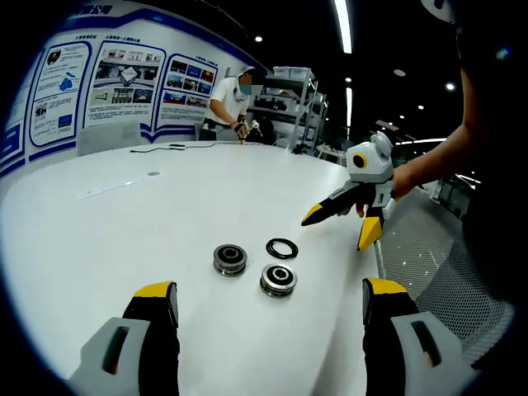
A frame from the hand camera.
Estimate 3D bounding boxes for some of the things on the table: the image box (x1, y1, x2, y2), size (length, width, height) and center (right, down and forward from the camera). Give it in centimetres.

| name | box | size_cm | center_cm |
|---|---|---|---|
| silver metal bearing | [260, 264, 297, 298] | [3.9, 3.7, 2.1] | [1.6, 9.7, 18.6] |
| silver metal bearing | [213, 244, 248, 277] | [3.9, 3.7, 2.1] | [-4.2, 7.7, 20.2] |

